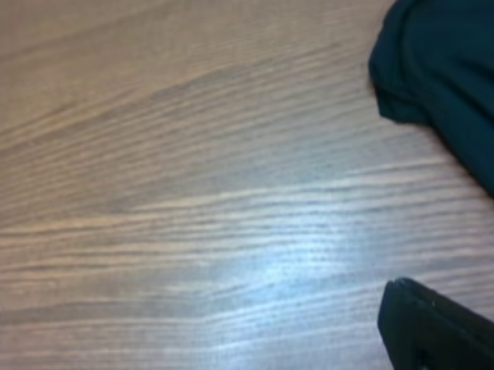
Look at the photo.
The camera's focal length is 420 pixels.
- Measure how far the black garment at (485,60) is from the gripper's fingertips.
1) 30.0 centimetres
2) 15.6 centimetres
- 1
